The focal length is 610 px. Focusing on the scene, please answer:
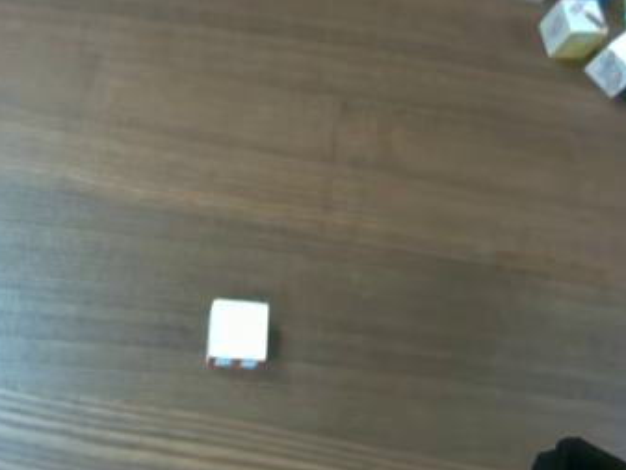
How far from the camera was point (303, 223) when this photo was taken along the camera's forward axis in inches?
14.82

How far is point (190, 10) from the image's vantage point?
421 millimetres

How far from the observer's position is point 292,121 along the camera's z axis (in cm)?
40.3

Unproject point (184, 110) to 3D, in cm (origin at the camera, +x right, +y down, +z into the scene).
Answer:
(-8.4, -8.1, 38.9)

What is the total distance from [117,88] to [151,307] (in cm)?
14.9

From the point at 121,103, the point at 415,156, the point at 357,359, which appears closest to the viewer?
the point at 357,359

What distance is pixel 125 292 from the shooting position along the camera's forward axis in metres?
0.335

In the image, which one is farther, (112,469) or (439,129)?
(439,129)

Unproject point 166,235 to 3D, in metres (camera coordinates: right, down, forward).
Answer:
(-0.088, 0.000, 0.354)

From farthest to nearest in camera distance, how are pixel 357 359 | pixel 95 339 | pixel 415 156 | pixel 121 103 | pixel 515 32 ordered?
1. pixel 515 32
2. pixel 415 156
3. pixel 121 103
4. pixel 357 359
5. pixel 95 339

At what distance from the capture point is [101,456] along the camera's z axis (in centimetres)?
30.0

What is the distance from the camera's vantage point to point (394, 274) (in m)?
0.377

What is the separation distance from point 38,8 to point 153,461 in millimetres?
304

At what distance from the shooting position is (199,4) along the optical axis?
424 mm

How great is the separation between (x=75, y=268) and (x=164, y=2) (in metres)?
0.202

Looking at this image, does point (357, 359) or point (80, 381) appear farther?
point (357, 359)

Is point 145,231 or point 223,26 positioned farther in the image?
point 223,26

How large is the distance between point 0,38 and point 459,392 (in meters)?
0.365

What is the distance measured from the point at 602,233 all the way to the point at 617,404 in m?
0.114

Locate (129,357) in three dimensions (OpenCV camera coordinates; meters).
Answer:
(-0.102, 0.067, 0.322)

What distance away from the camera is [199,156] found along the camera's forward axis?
0.378 meters

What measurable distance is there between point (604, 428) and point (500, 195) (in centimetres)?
15.7

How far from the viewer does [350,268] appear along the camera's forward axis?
1.219 feet
